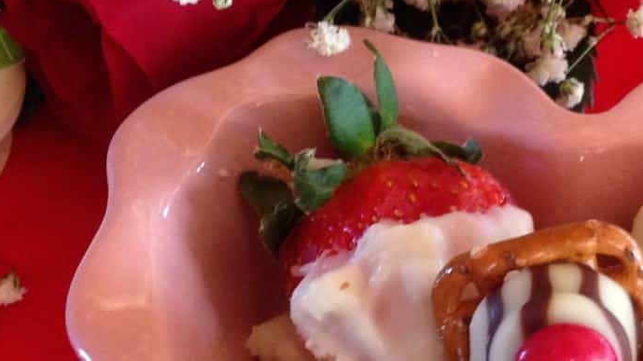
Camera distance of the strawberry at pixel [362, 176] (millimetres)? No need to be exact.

Roughly 242 mm

